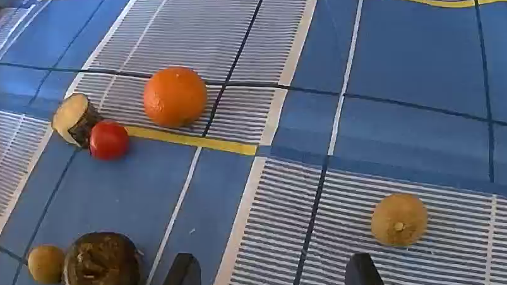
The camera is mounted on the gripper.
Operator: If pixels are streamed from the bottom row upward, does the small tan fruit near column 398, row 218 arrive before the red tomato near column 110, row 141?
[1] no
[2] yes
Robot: [2]
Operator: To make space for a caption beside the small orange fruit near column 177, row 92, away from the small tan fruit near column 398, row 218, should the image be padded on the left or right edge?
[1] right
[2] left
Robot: [2]
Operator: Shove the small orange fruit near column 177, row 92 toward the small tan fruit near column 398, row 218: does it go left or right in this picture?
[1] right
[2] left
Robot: [1]
